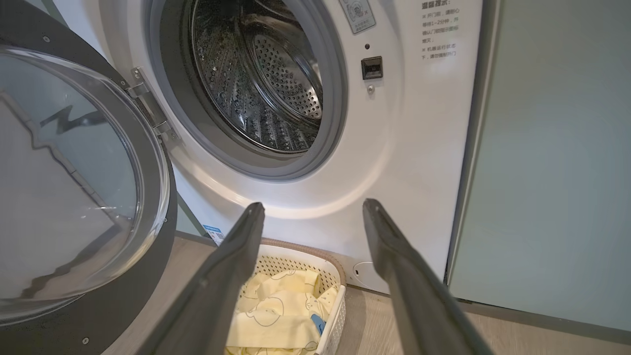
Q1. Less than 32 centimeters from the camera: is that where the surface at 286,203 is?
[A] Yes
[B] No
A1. [B]

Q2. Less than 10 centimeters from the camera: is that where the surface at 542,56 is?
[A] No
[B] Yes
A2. [A]

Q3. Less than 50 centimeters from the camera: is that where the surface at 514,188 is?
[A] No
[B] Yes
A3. [B]

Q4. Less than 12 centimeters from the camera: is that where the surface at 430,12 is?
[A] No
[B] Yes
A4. [A]

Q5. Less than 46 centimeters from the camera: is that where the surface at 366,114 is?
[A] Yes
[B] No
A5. [A]

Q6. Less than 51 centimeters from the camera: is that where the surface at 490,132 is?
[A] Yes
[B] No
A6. [A]

